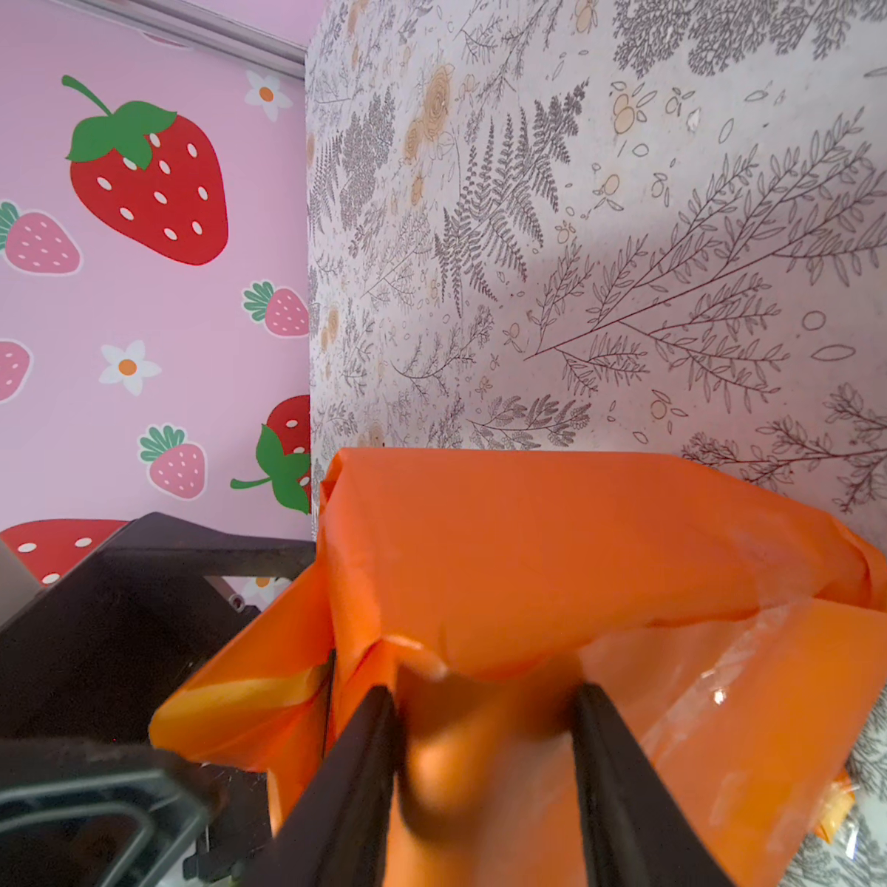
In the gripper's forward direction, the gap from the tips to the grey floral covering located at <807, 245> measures 10 cm.
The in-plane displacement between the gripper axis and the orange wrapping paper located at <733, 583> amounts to 5 cm right and 1 cm up.
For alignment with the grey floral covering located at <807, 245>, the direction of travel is right.
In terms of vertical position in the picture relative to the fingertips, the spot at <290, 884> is further down.
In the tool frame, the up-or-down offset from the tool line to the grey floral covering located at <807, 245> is 7 cm up.
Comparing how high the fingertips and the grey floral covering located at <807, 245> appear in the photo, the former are lower.
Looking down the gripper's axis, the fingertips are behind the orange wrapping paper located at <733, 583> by 2 cm.
